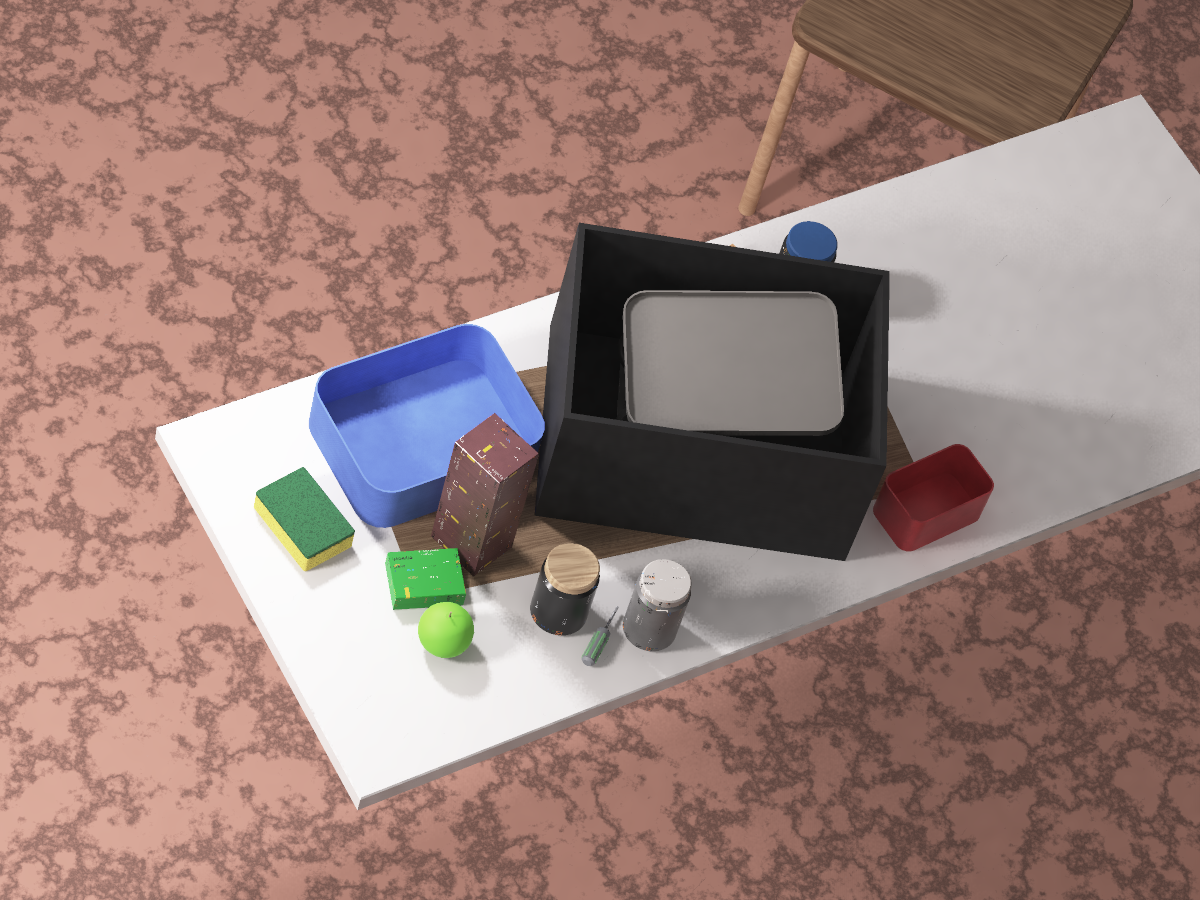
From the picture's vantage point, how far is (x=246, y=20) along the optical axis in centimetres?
600.7

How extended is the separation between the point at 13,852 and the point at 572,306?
1.255 meters

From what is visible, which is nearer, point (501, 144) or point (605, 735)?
point (605, 735)

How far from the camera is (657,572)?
4.386 metres

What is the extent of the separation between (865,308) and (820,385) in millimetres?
180

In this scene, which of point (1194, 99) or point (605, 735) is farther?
point (1194, 99)

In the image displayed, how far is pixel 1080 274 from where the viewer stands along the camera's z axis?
4919mm

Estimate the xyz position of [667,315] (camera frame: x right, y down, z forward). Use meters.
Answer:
(0.085, -0.169, 4.536)

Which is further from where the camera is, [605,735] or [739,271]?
[605,735]

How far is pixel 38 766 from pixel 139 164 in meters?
1.110

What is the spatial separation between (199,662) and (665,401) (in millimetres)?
1135

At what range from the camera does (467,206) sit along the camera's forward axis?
5871 mm

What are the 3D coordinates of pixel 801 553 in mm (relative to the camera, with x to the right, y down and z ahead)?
(255, 131, 4579)

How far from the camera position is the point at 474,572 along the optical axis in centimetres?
446.8

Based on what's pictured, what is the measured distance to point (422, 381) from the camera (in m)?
4.624

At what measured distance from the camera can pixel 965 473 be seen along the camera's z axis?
15.295ft

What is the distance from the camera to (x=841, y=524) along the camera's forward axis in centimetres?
451.9
